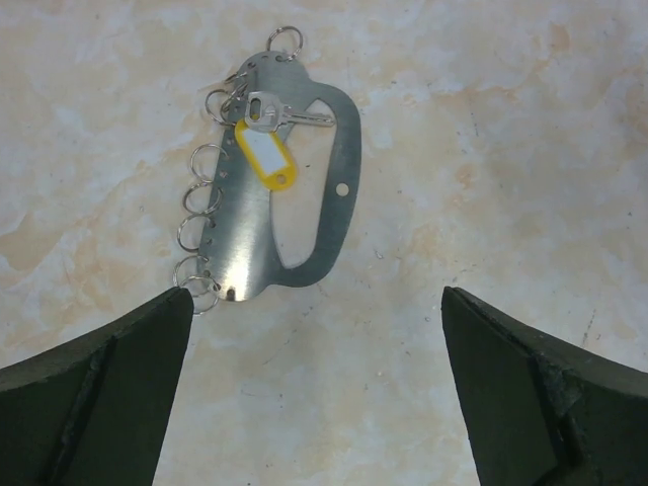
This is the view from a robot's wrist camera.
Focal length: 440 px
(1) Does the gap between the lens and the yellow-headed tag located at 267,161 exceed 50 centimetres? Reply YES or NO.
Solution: NO
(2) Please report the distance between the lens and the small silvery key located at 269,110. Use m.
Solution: Depth: 0.264 metres.
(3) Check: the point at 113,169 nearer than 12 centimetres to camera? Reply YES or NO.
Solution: NO
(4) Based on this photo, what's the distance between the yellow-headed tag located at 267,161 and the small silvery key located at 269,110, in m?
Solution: They're about 0.032 metres apart.
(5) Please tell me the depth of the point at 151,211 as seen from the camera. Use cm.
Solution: About 25.3 centimetres.
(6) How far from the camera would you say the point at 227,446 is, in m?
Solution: 0.240 metres or so.
